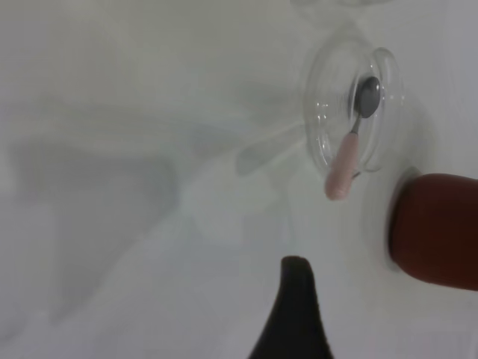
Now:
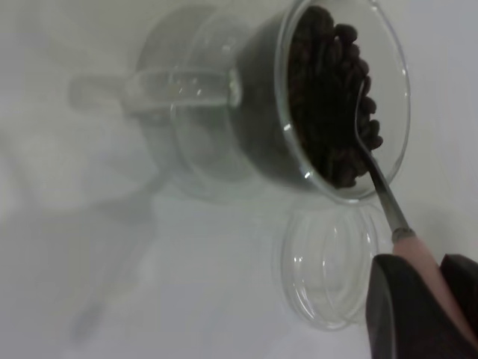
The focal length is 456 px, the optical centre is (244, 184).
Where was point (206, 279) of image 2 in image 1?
[254, 65]
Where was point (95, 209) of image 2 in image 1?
out of view
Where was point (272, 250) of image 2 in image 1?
[308, 71]
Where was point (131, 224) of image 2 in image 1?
out of view
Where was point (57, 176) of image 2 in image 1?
out of view
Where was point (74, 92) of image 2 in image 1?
out of view
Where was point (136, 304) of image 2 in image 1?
[195, 51]
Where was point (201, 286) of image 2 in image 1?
[249, 69]
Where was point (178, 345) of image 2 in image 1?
[222, 119]
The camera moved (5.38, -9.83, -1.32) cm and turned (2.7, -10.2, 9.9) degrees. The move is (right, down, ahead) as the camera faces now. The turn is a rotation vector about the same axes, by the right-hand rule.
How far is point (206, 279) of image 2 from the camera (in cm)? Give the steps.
Match in image 1: (254, 65)
Lens distortion: small
Without the rotation = (254, 65) rotated by (-2.7, 10.2, -9.9) degrees = (316, 79)
Parallax in y = 79 − 279 = -200 px
Pixels from centre = 79 − 184 = -105 px
Depth = (focal length × move down − pixels from centre × move ahead) ÷ parallax = (456 × (-9.83) − (-105) × (-1.32)) ÷ (-200) = (-4482.48 − 138.6) ÷ (-200) = -4621.08 ÷ (-200) = 23.1 cm
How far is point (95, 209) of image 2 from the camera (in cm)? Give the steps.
Match in image 1: out of view, so can't triangulate
Estimated depth ≈ 19.5 cm
